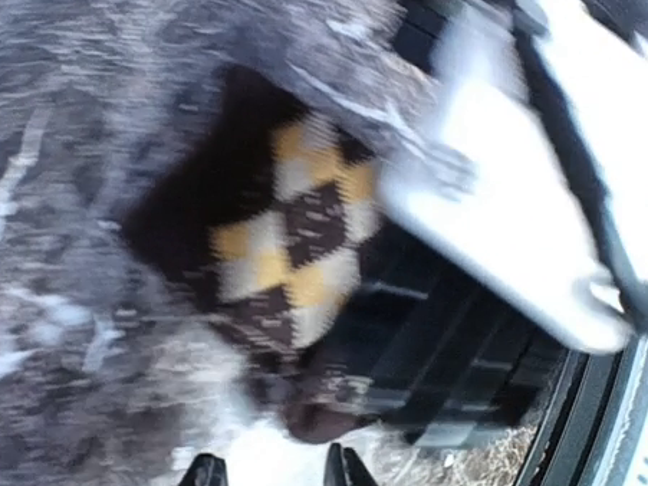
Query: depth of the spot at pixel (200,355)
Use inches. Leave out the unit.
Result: 6.0
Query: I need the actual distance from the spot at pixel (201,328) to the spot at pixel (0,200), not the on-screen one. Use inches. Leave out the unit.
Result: 3.1
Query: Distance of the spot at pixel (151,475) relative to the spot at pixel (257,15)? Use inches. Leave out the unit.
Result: 6.9
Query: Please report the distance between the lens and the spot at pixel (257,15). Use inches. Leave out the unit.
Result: 7.2
